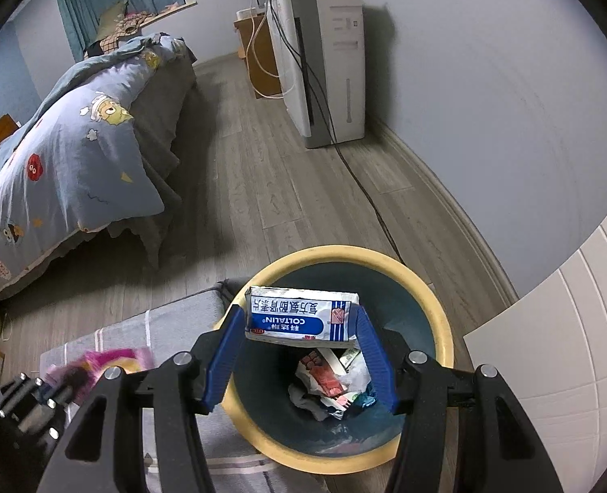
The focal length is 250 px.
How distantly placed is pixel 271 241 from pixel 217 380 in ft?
1.95

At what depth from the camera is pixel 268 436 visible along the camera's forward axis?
199mm

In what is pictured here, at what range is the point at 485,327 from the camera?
0.36 m

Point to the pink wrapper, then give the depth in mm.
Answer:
(113,360), 274 mm

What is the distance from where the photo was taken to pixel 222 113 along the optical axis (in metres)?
1.19

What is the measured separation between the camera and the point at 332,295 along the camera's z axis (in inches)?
4.73

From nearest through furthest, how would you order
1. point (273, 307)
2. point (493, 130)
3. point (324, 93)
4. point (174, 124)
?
point (273, 307) → point (493, 130) → point (324, 93) → point (174, 124)

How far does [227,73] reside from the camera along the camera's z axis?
5.732ft

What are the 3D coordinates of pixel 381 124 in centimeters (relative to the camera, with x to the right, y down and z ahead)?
(28.6, -44.8, 80.3)

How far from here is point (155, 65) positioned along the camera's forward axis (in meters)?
0.68

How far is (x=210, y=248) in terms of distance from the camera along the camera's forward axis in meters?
0.67

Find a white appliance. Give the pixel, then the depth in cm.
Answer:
[323, 62], 60.6 cm

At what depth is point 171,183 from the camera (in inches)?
34.53

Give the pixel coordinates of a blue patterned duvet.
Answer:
(69, 159)

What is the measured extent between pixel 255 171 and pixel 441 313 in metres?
0.76

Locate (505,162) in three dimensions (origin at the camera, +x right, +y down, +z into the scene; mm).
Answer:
(404, -170, 354)

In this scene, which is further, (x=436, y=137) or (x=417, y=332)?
(x=436, y=137)

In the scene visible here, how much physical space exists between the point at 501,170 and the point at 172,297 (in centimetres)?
84.5

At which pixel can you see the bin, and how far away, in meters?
(429, 296), 0.255 meters

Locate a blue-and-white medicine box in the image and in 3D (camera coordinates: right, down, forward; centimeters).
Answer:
(299, 319), at (-0.2, 3.6, 11.9)

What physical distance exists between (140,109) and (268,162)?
19.94 inches

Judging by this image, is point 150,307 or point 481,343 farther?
point 150,307
